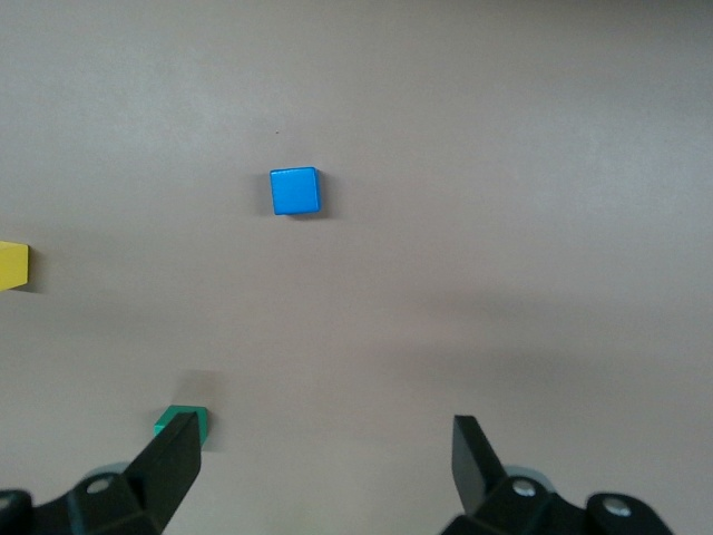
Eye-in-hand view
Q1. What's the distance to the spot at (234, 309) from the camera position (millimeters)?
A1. Depth: 553 mm.

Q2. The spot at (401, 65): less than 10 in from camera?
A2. no

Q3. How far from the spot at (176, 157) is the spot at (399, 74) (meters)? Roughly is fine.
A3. About 0.28 m.

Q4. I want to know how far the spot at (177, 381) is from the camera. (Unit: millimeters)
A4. I'd say 572 mm.

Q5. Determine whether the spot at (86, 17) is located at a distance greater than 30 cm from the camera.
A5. yes

